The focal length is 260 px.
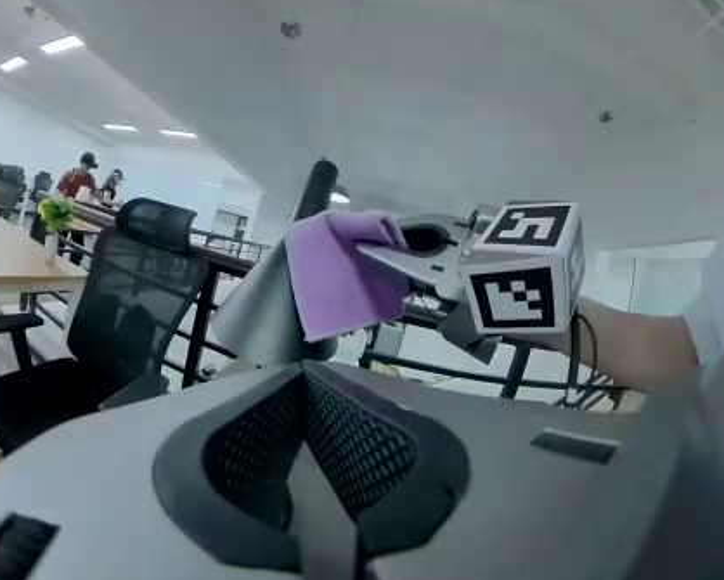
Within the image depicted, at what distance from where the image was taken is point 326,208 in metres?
0.338

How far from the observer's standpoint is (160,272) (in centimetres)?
73.5

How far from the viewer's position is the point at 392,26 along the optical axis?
1735mm

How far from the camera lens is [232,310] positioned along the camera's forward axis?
235 millimetres

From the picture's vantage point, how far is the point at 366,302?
26.0 cm

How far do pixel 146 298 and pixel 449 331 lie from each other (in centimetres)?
93.6

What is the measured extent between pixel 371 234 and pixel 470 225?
0.090m

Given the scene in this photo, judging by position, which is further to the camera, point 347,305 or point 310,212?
point 310,212

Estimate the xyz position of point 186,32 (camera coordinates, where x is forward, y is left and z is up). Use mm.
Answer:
(1202, 1434, 2177)

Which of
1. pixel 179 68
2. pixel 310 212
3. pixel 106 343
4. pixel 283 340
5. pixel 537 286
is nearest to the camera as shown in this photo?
pixel 537 286

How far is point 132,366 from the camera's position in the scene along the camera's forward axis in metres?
0.696

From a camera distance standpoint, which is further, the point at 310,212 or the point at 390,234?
the point at 310,212

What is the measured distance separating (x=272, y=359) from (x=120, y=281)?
2.930 feet

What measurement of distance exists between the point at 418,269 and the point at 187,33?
281.2 centimetres

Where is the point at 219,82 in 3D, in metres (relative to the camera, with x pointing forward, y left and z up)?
(1.960, 1.492, 2.227)

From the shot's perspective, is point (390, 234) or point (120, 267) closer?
point (390, 234)

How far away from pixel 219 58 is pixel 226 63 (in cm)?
11.8

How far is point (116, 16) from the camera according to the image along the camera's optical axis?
64.2 centimetres

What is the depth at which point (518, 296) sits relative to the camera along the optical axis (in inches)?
6.46

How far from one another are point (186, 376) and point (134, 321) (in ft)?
1.449

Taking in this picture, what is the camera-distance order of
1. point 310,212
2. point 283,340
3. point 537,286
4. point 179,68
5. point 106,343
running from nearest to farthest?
point 537,286 → point 283,340 → point 310,212 → point 106,343 → point 179,68

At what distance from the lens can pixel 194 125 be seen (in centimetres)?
220.3

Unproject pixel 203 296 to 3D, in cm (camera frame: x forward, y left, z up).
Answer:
(98.8, 66.2, -5.3)
